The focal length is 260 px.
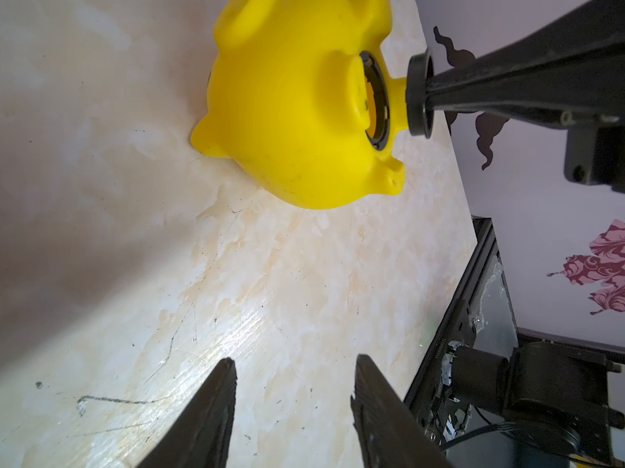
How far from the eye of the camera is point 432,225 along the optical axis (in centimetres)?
39.8

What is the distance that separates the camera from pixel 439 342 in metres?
0.383

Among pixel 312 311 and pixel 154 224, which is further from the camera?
pixel 312 311

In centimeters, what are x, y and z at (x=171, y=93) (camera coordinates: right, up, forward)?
(-8.8, 8.2, 15.4)

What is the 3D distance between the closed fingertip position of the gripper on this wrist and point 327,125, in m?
0.093

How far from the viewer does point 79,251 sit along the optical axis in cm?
12.2

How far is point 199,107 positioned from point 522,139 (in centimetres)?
54.4

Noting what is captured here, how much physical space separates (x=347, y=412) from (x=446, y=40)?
0.560 m

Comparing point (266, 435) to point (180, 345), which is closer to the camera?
point (180, 345)

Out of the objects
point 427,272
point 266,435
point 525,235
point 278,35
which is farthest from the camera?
point 525,235

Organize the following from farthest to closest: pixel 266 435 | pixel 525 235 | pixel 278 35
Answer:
pixel 525 235 > pixel 266 435 > pixel 278 35

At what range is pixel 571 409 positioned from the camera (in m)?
0.265

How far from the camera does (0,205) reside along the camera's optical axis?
104mm

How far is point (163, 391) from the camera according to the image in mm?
147

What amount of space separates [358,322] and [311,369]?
0.070 meters

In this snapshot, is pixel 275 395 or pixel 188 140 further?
pixel 275 395

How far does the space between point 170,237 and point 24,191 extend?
6.6cm

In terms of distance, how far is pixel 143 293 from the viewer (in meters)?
0.141

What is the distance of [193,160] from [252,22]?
0.086 metres

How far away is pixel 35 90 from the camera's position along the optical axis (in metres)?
0.112

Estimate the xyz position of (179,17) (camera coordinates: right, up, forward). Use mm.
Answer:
(-86, 132, 159)

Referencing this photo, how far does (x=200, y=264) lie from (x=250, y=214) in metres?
0.049

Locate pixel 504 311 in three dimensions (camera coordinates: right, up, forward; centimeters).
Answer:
(40.1, -15.2, 59.1)

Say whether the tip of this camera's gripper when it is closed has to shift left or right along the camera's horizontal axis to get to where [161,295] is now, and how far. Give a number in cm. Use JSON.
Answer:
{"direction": "left", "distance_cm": 8.1}

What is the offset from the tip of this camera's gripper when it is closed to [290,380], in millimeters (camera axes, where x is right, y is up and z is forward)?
(-11, -61, 113)

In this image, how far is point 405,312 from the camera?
0.335 m

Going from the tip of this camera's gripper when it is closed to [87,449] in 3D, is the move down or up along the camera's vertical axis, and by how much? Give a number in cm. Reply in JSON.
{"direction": "down", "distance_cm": 5.1}
